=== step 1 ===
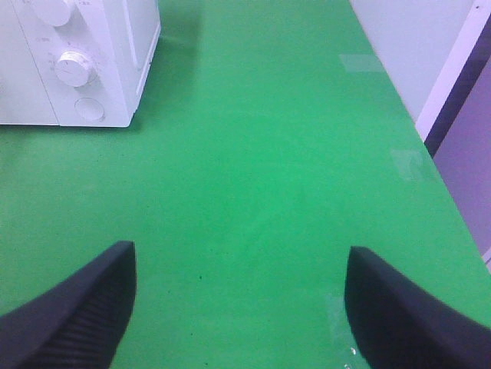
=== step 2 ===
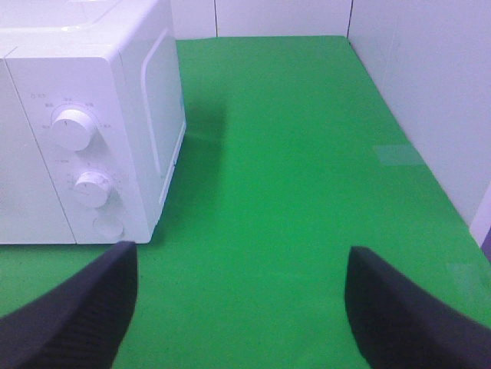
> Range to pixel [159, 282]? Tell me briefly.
The depth is 0.446 m.
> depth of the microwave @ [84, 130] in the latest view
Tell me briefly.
Close to 0.361 m.
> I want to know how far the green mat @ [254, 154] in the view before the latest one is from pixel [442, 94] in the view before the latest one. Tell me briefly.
The distance is about 0.274 m.
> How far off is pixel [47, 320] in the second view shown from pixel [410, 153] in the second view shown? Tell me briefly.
Approximately 0.635 m.
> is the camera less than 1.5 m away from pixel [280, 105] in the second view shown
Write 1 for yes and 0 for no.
1
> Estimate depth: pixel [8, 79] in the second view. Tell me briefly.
Roughly 0.346 m.
